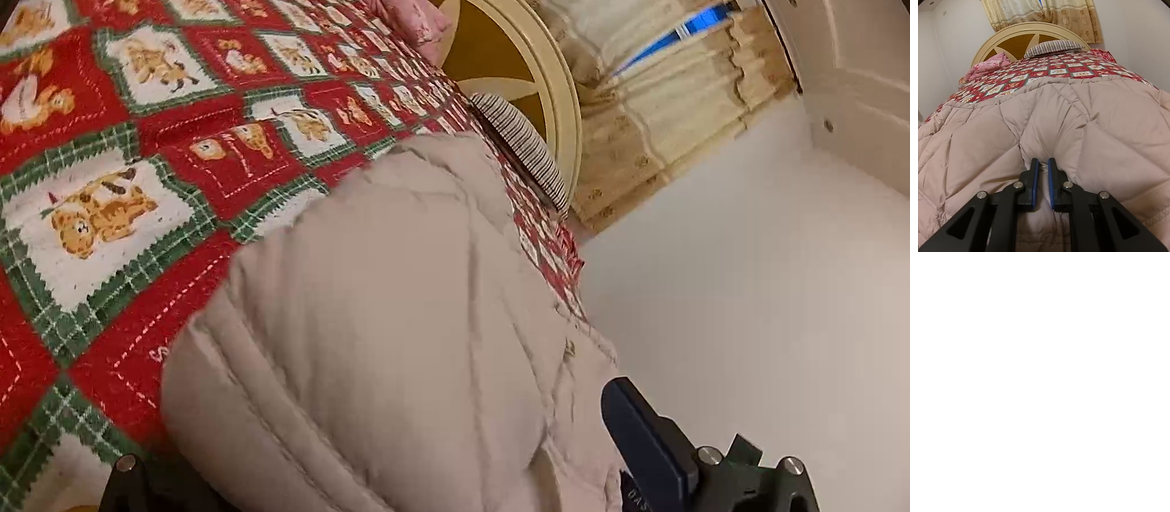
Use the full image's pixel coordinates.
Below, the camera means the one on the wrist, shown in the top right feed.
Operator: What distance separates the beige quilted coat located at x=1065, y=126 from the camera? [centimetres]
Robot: Somewhere near 12.6 cm.
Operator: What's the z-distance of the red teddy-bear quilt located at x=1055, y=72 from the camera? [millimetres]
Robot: Looks like 472 mm.
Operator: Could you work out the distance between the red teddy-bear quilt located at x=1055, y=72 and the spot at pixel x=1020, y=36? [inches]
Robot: Around 45.5 in, point to point.
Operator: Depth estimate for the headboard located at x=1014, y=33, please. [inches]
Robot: It's 43.8 in away.
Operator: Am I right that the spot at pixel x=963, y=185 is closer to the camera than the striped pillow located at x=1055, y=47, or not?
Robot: yes
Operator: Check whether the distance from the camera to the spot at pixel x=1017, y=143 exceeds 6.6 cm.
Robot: yes
